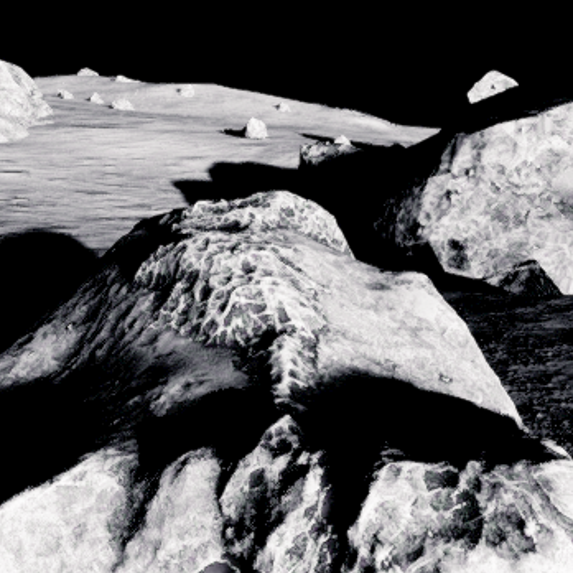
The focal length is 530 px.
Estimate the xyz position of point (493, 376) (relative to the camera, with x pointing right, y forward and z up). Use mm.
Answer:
(1971, 4808, -850)

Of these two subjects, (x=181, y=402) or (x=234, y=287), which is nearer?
(x=181, y=402)

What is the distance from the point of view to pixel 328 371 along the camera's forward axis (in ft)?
11.7

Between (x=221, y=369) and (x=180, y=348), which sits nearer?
(x=221, y=369)

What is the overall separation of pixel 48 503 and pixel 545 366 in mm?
8325

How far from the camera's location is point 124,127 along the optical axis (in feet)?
163

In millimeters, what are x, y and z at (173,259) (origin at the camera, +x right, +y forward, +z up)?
(-922, 4611, 236)

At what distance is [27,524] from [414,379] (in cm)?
254

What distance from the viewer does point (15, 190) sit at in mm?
30063

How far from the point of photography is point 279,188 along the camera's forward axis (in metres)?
35.8

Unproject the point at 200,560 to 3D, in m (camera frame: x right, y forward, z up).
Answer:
(-0.37, 2.49, -1.24)

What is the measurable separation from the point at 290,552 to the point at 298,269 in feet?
9.33

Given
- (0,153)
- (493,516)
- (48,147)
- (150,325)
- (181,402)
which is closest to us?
(493,516)

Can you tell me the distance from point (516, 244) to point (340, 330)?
1054cm

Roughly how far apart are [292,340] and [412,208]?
1227cm

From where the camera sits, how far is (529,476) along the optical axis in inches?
78.7

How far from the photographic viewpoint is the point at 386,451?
7.54 feet

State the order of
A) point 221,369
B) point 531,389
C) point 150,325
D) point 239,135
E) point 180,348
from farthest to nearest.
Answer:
point 239,135 → point 531,389 → point 150,325 → point 180,348 → point 221,369

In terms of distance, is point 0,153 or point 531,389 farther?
point 0,153

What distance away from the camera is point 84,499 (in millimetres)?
2855

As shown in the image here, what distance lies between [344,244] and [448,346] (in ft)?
8.90

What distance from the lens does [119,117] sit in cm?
5548

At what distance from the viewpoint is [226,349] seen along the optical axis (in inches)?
150
